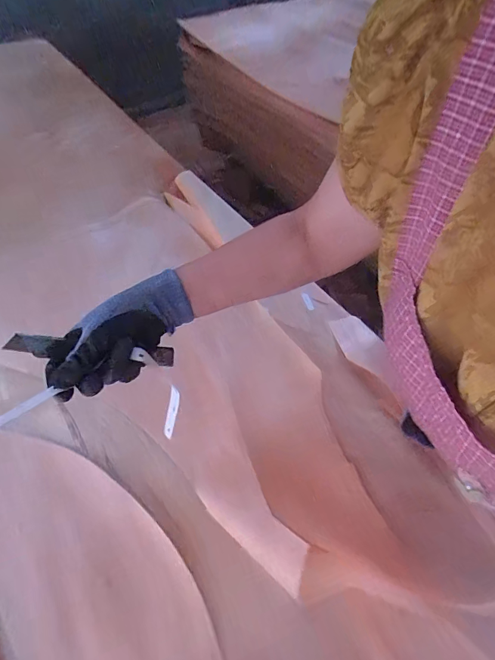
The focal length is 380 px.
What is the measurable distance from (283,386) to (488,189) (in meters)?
0.385

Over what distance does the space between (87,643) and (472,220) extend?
1.697ft

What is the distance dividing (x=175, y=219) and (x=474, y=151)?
2.095ft

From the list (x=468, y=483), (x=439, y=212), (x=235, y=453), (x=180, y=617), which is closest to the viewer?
(x=439, y=212)

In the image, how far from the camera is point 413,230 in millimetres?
272

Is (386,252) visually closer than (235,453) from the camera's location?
Yes

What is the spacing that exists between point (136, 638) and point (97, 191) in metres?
0.911

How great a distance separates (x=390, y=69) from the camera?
0.760 ft

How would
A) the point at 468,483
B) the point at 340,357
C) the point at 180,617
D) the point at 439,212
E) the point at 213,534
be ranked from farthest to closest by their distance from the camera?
the point at 340,357, the point at 213,534, the point at 180,617, the point at 468,483, the point at 439,212

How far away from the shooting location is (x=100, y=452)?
0.492 metres

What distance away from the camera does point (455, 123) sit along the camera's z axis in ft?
0.715

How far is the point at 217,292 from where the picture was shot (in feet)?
1.454

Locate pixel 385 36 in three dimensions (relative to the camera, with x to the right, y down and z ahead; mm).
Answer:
(83, -177, 226)

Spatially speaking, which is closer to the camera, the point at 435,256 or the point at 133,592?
the point at 435,256

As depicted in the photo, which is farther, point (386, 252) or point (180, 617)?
point (180, 617)

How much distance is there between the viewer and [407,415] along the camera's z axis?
0.500 m

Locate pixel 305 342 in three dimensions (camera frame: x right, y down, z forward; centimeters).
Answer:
(9.2, 2.0, 60.2)

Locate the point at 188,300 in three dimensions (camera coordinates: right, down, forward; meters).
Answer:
(-0.068, -0.034, 0.433)

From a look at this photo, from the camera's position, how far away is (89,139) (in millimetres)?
851

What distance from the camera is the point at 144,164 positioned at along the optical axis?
958mm

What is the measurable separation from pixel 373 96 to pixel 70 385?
34.9cm

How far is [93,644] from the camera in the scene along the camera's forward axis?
0.388m

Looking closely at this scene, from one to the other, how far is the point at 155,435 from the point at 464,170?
44.6cm
